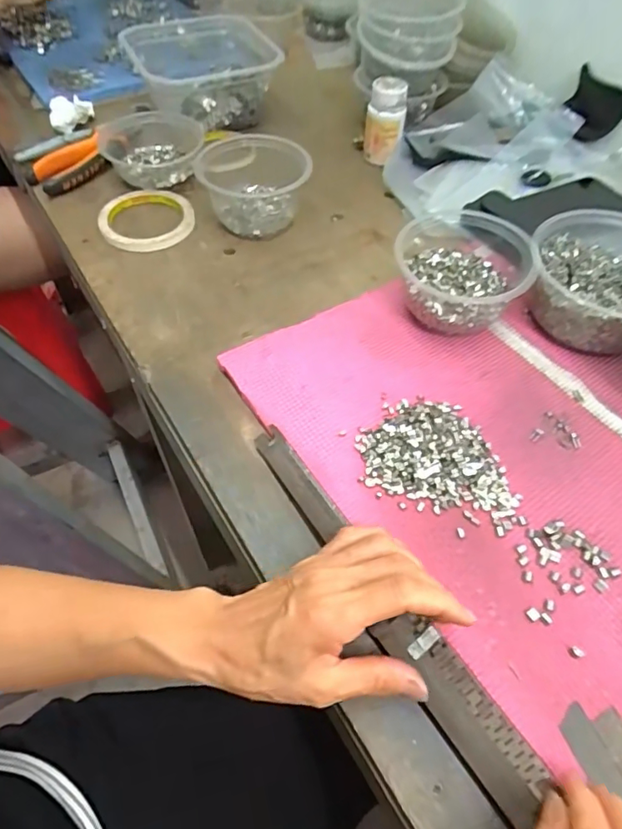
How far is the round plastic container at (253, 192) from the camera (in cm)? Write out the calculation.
Edge pixels: (193, 171), (312, 171)
True size ≈ 12.7 cm
Apparent size = 312 - 193 = 119 px
Focal length ≈ 530 px
Depth = focal length * true size / apparent size = 530 * 12.7 / 119 = 56.6 cm
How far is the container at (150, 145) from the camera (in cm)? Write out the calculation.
Edge pixels: (98, 146), (203, 146)
True size ≈ 12.4 cm
Apparent size = 203 - 98 = 105 px
Depth = focal length * true size / apparent size = 530 * 12.4 / 105 = 62.6 cm
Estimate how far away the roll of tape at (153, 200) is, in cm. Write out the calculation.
Edge pixels: (97, 221), (195, 221)
True size ≈ 10.5 cm
Apparent size = 195 - 97 = 98 px
Depth = focal length * true size / apparent size = 530 * 10.5 / 98 = 56.8 cm
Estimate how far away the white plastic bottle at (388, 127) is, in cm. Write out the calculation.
Edge pixels: (391, 76), (378, 166)
True size ≈ 10.7 cm
Apparent size = sqrt((391 - 378)^2 + (166 - 76)^2) = 91 px
Depth = focal length * true size / apparent size = 530 * 10.7 / 91 = 62.3 cm
